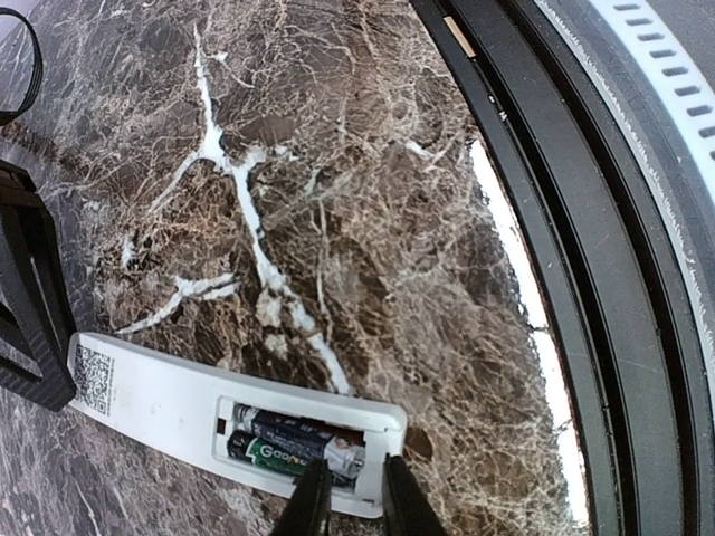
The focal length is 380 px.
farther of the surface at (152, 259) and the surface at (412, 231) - The surface at (152, 259).
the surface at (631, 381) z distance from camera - 0.11 m.
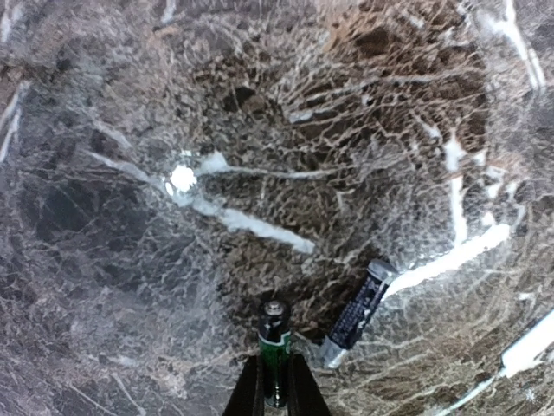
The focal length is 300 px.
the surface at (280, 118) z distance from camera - 0.09 m.
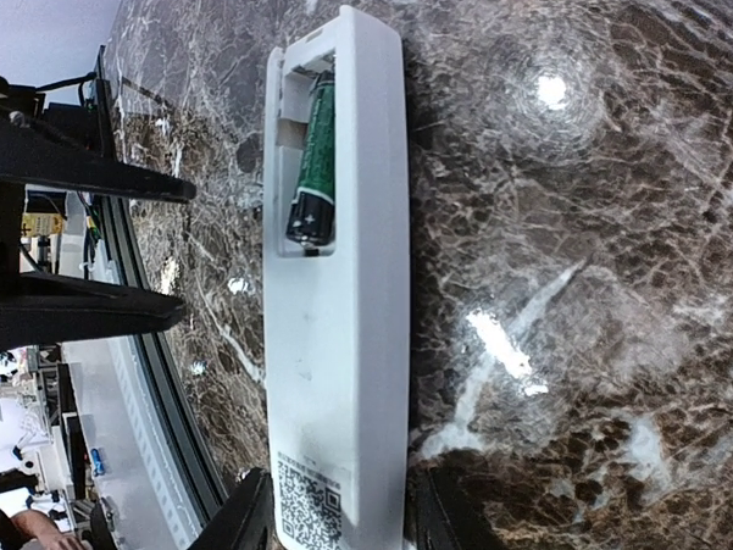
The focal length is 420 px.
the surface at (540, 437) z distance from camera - 0.08 m.
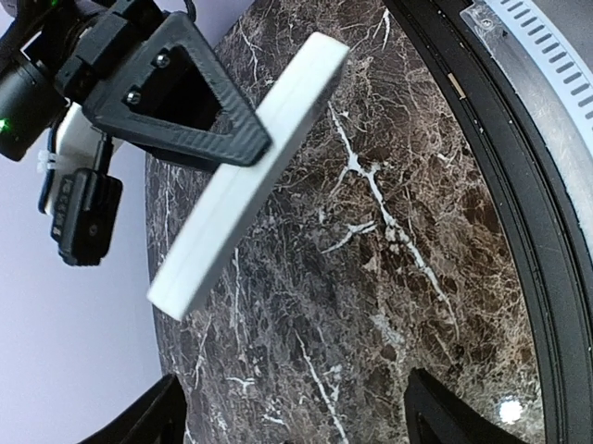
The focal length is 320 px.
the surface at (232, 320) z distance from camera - 0.44 m.
